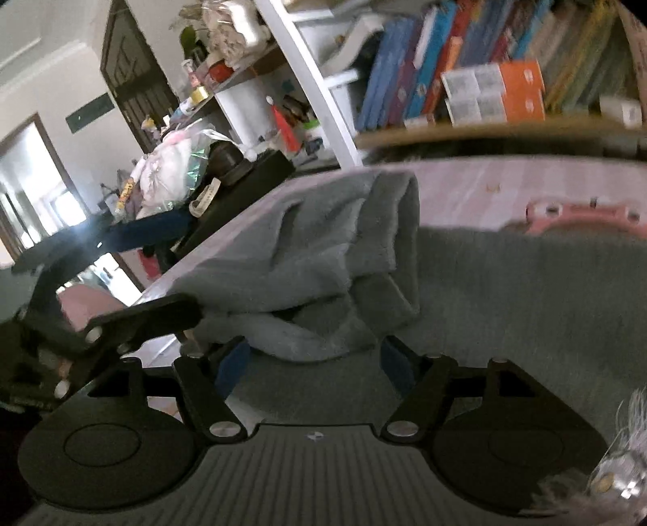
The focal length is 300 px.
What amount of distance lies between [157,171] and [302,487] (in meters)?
0.723

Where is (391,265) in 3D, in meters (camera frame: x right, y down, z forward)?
(0.042, -0.002, 0.157)

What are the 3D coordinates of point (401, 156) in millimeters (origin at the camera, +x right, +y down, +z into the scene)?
(165, -209, 516)

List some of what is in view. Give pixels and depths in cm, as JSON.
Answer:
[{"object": "garment", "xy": [525, 308], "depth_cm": 12.8}]

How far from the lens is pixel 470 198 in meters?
0.280

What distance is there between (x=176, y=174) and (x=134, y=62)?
1601mm

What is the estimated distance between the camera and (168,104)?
1.463 m

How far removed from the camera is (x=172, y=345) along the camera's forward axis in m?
0.309

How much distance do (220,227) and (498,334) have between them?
1.933 ft

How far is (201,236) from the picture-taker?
1.990 ft

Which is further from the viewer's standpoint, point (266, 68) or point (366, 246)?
point (266, 68)

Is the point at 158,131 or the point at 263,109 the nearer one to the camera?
the point at 263,109

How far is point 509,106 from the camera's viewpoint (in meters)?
0.294

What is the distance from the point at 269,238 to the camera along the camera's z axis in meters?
0.203

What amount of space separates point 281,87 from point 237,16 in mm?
474

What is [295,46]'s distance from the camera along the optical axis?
0.415 m

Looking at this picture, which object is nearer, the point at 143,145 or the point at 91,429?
the point at 91,429

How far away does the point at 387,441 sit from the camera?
0.175 ft
